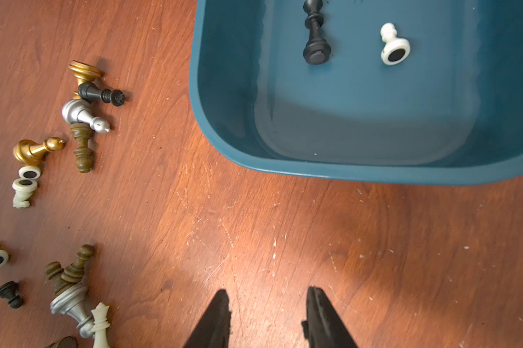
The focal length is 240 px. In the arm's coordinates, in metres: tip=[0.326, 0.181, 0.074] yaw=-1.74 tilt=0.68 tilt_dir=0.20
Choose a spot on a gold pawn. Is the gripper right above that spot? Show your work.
Gold pawn: at (30, 151)
Where the gripper would land: (303, 268)
Gap right in the image ≈ -0.262 m
Gap up in the image ≈ 0.086 m
Image right, in the arm's axes = (cos(yaw), sin(yaw)) = (cos(-1.74), sin(-1.74)) = (-0.168, -0.986)
Image up, in the arm's axes = (-sin(yaw), cos(yaw)) = (0.986, -0.168)
Move = gap right × image right + gap up × image up = -0.262 × (-0.168, -0.986) + 0.086 × (0.986, -0.168) = (0.129, 0.244) m
New position = tip + move = (0.326, 0.181) + (0.129, 0.244) = (0.455, 0.425) m
Distance to move = √(0.129² + 0.244²) = 0.276 m
Lined up (within 0.02 m)? 0.276 ≥ 0.02, so no
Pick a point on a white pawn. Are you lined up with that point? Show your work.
White pawn: at (396, 50)
Where the gripper would land: (303, 268)
Gap right in the image ≈ 0.062 m
Gap up in the image ≈ 0.126 m
Image right, in the arm's axes = (cos(yaw), sin(yaw)) = (cos(-1.74), sin(-1.74)) = (-0.168, -0.986)
Image up, in the arm's axes = (-sin(yaw), cos(yaw)) = (0.986, -0.168)
Move = gap right × image right + gap up × image up = 0.062 × (-0.168, -0.986) + 0.126 × (0.986, -0.168) = (0.114, -0.082) m
New position = tip + move = (0.326, 0.181) + (0.114, -0.082) = (0.440, 0.099) m
Distance to move = √(0.114² + (-0.082)²) = 0.140 m
Lined up (within 0.02 m)? 0.140 ≥ 0.02, so no
